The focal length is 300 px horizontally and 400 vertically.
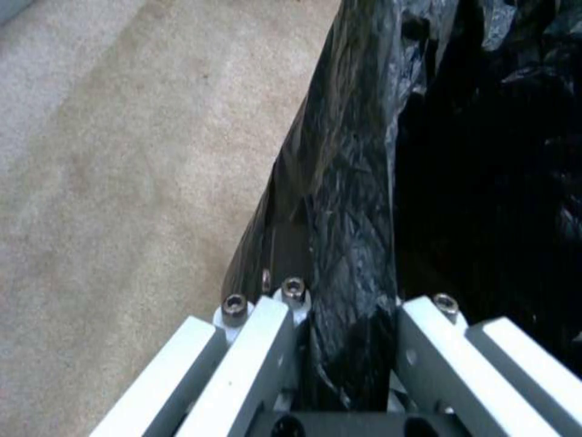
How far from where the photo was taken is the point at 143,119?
0.53 metres

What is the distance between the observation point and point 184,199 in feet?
1.68

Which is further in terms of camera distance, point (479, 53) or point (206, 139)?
point (206, 139)

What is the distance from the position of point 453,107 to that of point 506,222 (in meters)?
0.08

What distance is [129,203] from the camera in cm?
46.4

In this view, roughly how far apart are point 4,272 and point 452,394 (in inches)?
19.27

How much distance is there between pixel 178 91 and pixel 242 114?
0.14 meters

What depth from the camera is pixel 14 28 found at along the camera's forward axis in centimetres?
48.6

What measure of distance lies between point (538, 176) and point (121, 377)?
45.5 cm

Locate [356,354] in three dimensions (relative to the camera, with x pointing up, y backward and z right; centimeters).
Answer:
(-3.0, -8.6, 1.9)

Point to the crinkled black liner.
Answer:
(352, 200)

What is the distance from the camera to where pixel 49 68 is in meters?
0.49

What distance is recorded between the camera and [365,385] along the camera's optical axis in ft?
0.28

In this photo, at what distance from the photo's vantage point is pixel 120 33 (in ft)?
1.92

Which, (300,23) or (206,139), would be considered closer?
(206,139)

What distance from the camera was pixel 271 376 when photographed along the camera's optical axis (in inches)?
2.98

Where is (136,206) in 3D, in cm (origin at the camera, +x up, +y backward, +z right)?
(1.2, -46.7, -24.5)

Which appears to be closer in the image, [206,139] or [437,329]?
[437,329]
